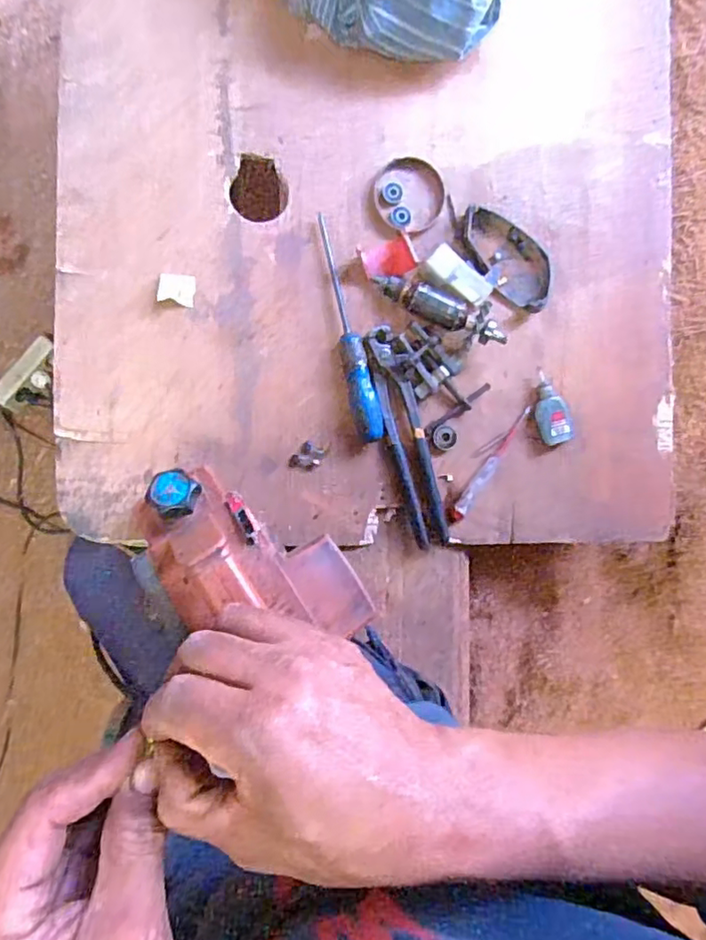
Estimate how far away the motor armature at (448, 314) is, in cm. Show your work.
Opposite edges: (374, 277), (507, 340)
Actual span across the view ≈ 14.6 cm
Span in pixels = sqrt((507 - 374)^2 + (340 - 277)^2) = 147 px
Focal length ≈ 590 px
Depth = focal length * actual span / span in pixels = 590 * 14.6 / 147 = 58.6 cm
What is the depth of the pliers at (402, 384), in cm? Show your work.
Opposite edges: (377, 328), (449, 537)
Actual span across the view ≈ 21.8 cm
Span in pixels = sqrt((449 - 377)^2 + (537 - 328)^2) = 221 px
Depth = focal length * actual span / span in pixels = 590 * 21.8 / 221 = 58.2 cm
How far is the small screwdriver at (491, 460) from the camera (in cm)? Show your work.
Opposite edges: (530, 410), (450, 521)
Actual span across the view ≈ 14.1 cm
Span in pixels = sqrt((530 - 450)^2 + (521 - 410)^2) = 137 px
Depth = focal length * actual span / span in pixels = 590 * 14.1 / 137 = 60.7 cm
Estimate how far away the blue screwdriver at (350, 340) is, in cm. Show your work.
Opposite edges: (318, 217), (375, 442)
Actual span across the view ≈ 22.7 cm
Span in pixels = sqrt((375 - 318)^2 + (442 - 217)^2) = 232 px
Depth = focal length * actual span / span in pixels = 590 * 22.7 / 232 = 57.7 cm
